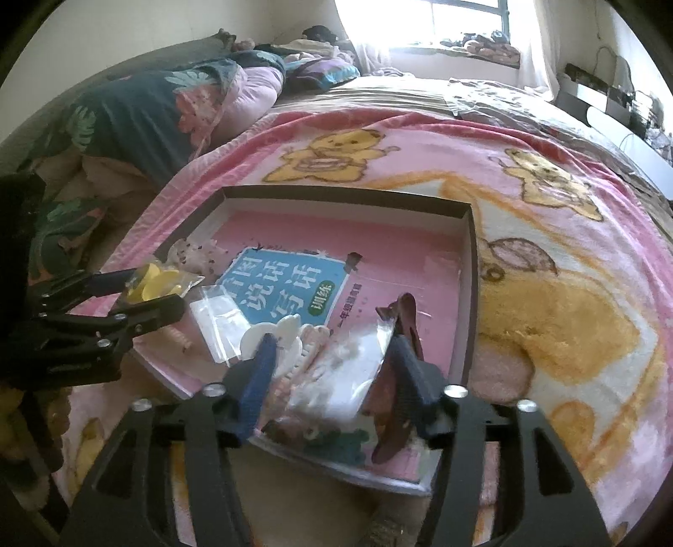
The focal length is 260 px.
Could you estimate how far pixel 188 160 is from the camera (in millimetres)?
411

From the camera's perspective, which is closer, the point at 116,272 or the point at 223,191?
the point at 116,272

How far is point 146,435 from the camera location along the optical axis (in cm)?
4.8

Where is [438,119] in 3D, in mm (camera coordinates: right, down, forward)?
(226, -339, 450)

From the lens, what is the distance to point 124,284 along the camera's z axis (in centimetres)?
17.0

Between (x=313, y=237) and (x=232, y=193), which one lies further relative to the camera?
(x=232, y=193)

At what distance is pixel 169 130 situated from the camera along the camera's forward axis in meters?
0.354

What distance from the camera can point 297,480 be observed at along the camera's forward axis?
12.0 centimetres

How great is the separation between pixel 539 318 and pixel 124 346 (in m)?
0.285

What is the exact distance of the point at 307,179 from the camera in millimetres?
350

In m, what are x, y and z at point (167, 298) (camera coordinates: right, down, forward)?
(-0.101, 0.014, 0.133)

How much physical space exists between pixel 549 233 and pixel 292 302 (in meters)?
0.293

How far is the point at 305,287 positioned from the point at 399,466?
0.154 meters

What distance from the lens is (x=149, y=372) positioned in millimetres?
141

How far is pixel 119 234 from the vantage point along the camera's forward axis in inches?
16.04

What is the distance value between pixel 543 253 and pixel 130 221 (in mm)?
717

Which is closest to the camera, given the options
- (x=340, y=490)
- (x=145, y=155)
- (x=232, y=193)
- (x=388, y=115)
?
(x=340, y=490)
